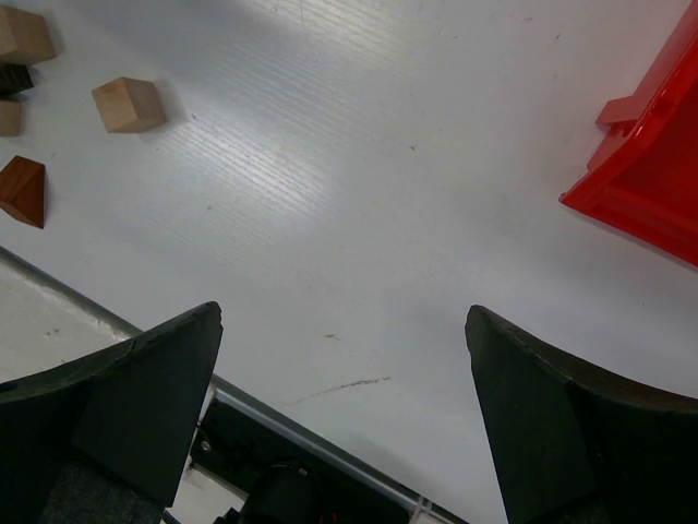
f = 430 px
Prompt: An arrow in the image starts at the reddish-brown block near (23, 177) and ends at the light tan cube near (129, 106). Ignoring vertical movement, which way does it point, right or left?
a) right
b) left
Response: a

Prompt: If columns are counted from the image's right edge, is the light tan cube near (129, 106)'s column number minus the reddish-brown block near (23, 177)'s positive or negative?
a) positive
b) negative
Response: b

